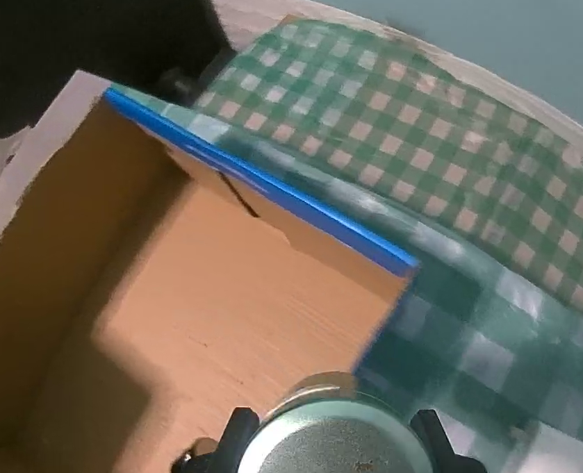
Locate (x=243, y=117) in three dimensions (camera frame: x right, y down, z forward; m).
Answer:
(-0.091, -0.222, 0.776)

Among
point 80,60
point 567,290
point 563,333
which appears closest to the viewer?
point 563,333

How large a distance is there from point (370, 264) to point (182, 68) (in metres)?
0.984

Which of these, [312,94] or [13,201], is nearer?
[13,201]

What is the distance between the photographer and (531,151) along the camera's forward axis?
0.616m

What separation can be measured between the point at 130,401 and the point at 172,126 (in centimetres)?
20.3

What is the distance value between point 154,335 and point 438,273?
0.212 m

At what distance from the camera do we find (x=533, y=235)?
1.918 ft

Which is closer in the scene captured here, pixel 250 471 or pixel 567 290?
pixel 250 471

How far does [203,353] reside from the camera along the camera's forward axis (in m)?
0.294

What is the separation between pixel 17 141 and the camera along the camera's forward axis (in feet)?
4.681

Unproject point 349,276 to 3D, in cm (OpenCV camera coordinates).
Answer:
(3.8, 2.6, 27.9)

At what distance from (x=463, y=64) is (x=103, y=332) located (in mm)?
685

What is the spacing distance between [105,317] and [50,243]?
80 millimetres

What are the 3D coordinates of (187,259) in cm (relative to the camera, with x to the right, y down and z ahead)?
(-7.9, 1.6, 32.1)

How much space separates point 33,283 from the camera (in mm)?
272

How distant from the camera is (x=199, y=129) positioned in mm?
357

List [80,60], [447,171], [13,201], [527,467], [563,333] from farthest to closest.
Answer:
[80,60], [447,171], [13,201], [563,333], [527,467]

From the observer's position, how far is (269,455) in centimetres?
7.8

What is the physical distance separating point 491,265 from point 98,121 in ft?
0.929

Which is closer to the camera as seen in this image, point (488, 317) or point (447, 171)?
point (488, 317)

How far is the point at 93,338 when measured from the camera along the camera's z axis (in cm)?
31.7

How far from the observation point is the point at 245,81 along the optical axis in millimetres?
790
